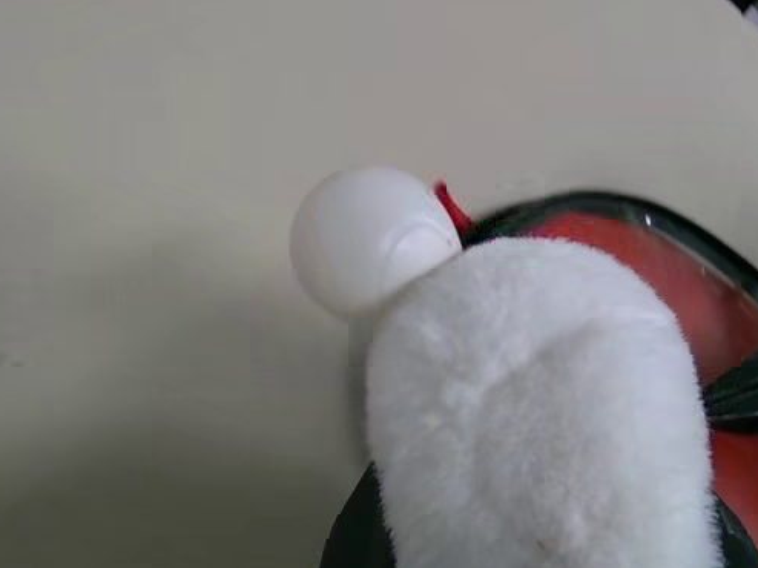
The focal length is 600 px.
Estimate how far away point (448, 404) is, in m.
0.066
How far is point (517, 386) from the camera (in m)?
0.065
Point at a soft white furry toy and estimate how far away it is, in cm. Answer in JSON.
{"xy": [547, 465], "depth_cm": 6.1}
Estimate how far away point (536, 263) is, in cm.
7.2
